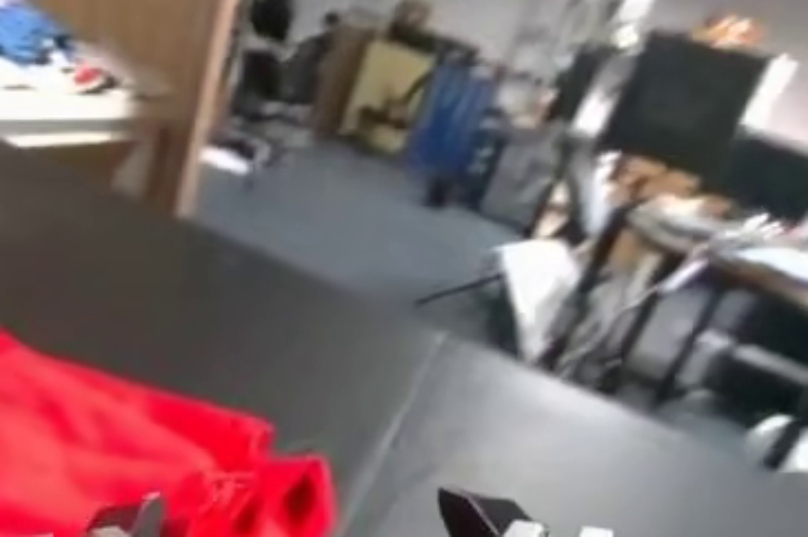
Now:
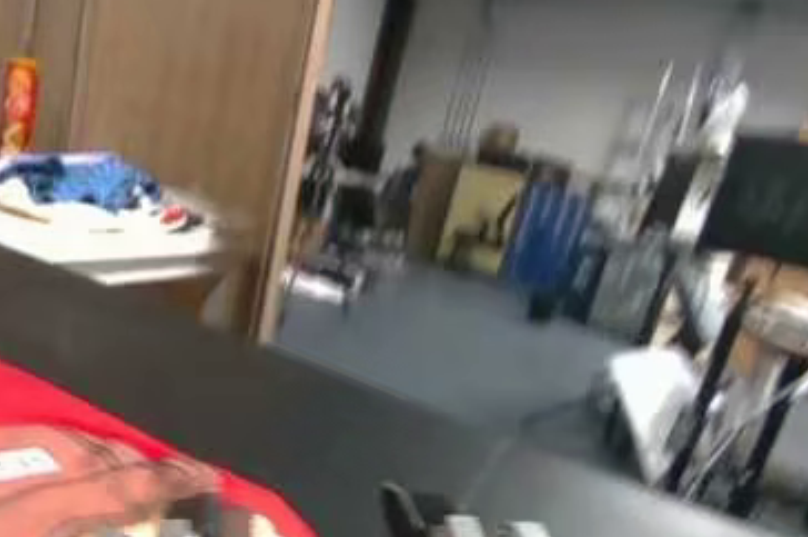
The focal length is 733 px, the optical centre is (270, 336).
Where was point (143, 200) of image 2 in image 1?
[54, 55]
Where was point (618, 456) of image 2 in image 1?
[501, 337]
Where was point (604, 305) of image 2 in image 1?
[499, 193]
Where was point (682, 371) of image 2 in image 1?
[566, 262]
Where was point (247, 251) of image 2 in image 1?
[163, 119]
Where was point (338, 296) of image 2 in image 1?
[241, 168]
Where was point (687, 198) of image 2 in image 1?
[589, 94]
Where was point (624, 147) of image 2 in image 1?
[530, 36]
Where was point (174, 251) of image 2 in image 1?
[89, 115]
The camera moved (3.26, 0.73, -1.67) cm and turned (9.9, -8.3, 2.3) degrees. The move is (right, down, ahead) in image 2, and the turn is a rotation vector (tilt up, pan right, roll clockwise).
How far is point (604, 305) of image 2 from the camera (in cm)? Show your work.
Same point in image 1: (499, 193)
Lens distortion: small
Without the rotation = (499, 193) rotated by (-9.9, 8.3, -2.3) degrees = (612, 306)
Shift in x = 612 − 604 = 8 px, too small to triangulate
Depth ≈ 587.0 cm
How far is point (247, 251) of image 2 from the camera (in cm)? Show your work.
Same point in image 1: (163, 119)
Lens distortion: small
Without the rotation = (163, 119) rotated by (-9.9, 8.3, -2.3) degrees = (266, 255)
Shift in x = 266 − 247 = 19 px
Pixels from centre = 266 − 270 = -4 px
Depth = (focal length × move right − pixels from centre × move ahead) ÷ shift = (733 × 3.26 − (-4) × (-1.67)) ÷ 19 = (2389.58 − 6.68) ÷ 19 = 2382.9 ÷ 19 = 125.4 cm
